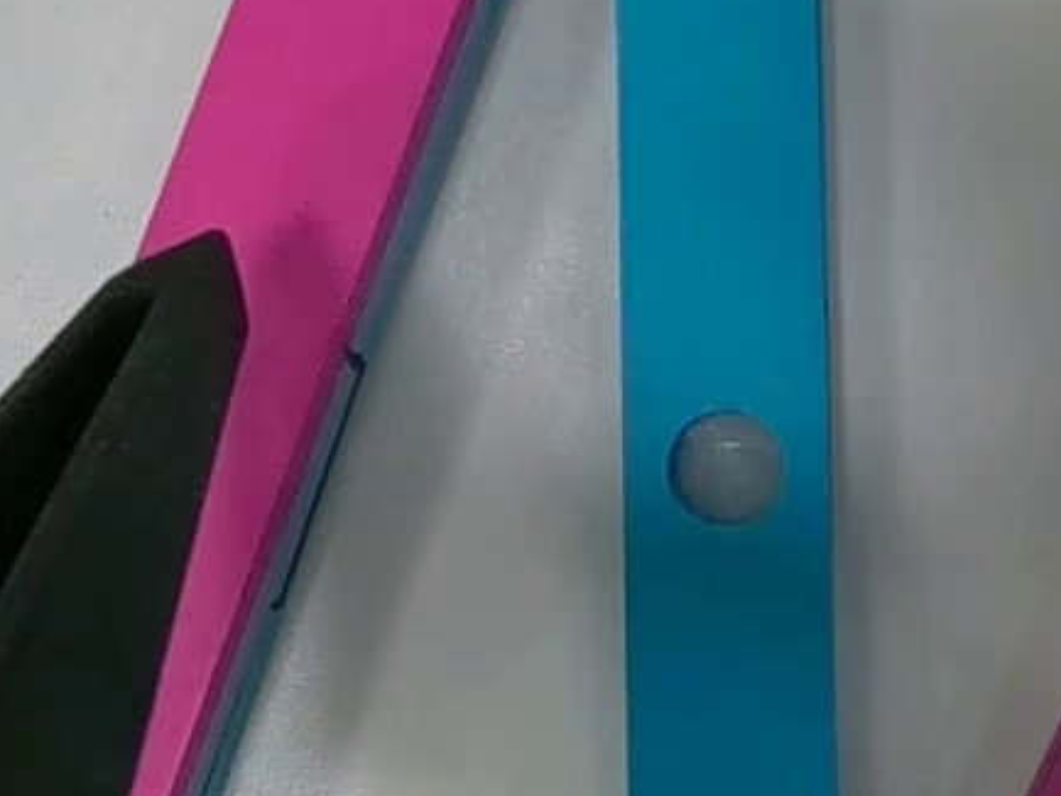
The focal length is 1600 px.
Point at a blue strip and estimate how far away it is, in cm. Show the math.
Pixel: (719, 15)
Endpoints: (625, 497), (828, 494)
Apparent size = √((828 - 625)² + (497 - 494)²) = 203 px
Real size ≈ 1.8 cm
Depth = focal length × real size / apparent size = 1600 × 1.8 / 203 = 14.2 cm
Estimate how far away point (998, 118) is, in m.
0.146
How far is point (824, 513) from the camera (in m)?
0.137
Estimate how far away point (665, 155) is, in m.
0.141
